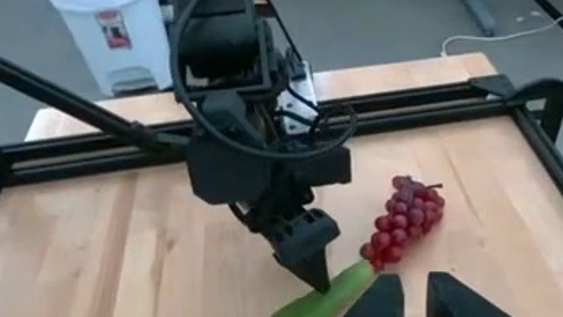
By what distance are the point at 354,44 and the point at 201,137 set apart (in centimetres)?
239.9

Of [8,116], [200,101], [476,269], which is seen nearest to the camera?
[200,101]

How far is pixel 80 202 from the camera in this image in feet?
2.376

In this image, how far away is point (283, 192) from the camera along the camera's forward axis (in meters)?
0.472

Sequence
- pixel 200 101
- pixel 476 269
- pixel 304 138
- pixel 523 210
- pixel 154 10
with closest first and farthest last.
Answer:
pixel 200 101
pixel 476 269
pixel 523 210
pixel 304 138
pixel 154 10

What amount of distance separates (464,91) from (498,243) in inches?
11.12

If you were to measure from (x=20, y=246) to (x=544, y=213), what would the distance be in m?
0.634

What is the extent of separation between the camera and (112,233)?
66.9cm

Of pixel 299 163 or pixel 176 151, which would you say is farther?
pixel 176 151

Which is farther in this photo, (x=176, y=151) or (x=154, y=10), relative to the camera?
(x=154, y=10)

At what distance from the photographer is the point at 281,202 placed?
472mm

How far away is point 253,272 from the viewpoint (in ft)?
1.934

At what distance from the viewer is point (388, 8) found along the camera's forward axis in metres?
2.953

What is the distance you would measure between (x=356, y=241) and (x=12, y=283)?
0.393 metres

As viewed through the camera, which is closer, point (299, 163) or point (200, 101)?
point (200, 101)

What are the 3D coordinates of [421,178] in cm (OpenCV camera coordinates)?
(18.3, 2.5, 66.6)

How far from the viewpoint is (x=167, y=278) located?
1.971ft

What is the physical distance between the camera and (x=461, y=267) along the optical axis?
1.791ft

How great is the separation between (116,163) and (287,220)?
0.377 meters

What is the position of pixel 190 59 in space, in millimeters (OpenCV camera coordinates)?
(-71, -79, 446)

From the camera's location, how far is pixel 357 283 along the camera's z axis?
1.735 ft

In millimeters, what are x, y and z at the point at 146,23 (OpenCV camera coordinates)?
(-559, -567, 2390)

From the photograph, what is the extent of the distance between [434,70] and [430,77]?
0.94 inches
